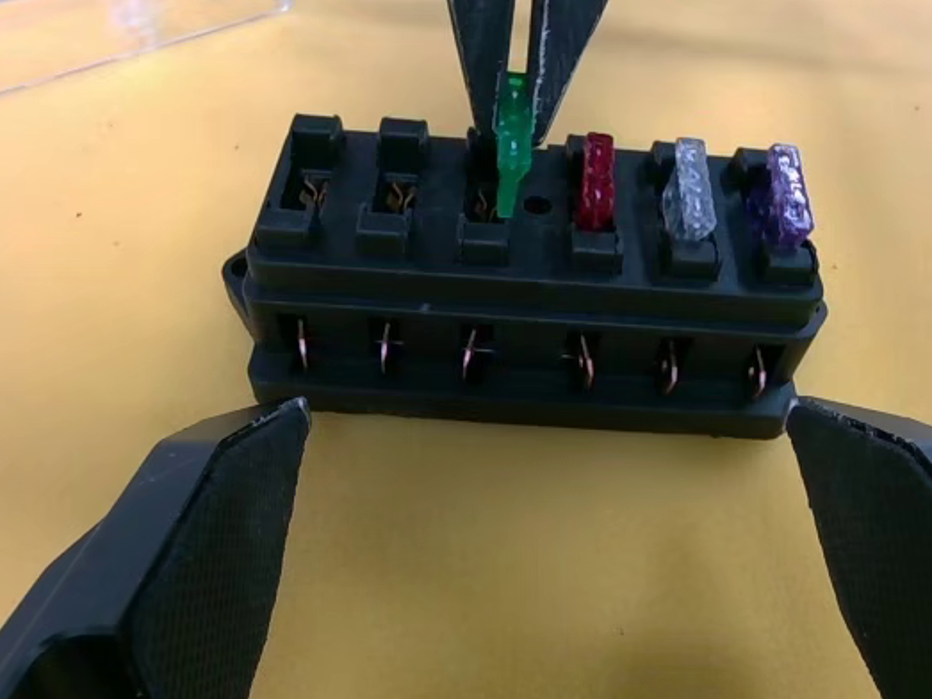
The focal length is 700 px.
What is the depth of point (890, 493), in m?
0.075
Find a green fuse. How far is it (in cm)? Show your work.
Location: (514, 120)
Edge pixels: (514, 72), (514, 209)
Size in the image = 209 - 72 = 137 px
Actual size ~ 2.0 cm
Depth = focal length * actual size / size in the image = 700 * 2.0 / 137 = 10.2 cm
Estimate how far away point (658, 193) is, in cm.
12.0
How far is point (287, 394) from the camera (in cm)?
11.9
